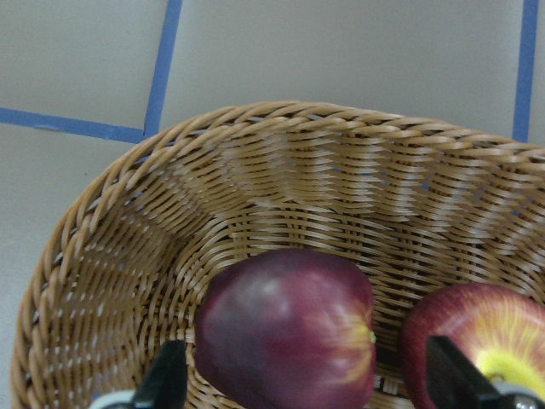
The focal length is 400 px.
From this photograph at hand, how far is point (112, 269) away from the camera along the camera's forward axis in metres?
0.202

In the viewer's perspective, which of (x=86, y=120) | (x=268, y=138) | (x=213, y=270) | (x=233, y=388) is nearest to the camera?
(x=233, y=388)

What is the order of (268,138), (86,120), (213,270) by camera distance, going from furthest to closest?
(86,120), (213,270), (268,138)

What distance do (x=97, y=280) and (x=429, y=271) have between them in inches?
7.09

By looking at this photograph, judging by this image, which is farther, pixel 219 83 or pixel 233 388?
pixel 219 83

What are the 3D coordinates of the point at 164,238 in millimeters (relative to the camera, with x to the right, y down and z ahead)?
(-61, 19, 221)

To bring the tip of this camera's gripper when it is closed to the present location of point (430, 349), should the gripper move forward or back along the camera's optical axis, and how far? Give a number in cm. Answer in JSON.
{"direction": "back", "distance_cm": 2.0}

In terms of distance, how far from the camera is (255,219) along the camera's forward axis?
0.233m

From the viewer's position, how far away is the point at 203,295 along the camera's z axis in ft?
0.744

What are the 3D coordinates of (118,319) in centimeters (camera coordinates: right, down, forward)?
(-8.4, 6.3, 21.4)

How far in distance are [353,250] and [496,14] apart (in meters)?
0.183

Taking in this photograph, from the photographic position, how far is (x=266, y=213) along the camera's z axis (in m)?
0.233

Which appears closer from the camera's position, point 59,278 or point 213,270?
point 59,278

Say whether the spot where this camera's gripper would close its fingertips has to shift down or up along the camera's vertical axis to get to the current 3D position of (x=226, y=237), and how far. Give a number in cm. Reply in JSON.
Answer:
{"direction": "up", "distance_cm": 3.8}

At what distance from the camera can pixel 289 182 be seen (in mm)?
221

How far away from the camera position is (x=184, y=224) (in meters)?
0.223

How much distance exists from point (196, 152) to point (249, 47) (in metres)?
0.107

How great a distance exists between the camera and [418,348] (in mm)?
195

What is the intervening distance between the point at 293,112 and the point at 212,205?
7.2 centimetres

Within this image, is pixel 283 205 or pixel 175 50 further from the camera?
pixel 175 50

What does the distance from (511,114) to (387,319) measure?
0.497 feet

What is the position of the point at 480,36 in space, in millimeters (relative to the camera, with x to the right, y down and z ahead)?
(134, -109, 256)

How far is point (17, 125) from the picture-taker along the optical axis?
0.256 metres

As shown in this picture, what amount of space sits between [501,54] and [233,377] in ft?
0.827

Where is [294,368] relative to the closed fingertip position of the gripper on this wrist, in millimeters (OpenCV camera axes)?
(-4, 9, 2)

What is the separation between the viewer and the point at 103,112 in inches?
10.08

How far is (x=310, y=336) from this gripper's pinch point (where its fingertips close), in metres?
0.005
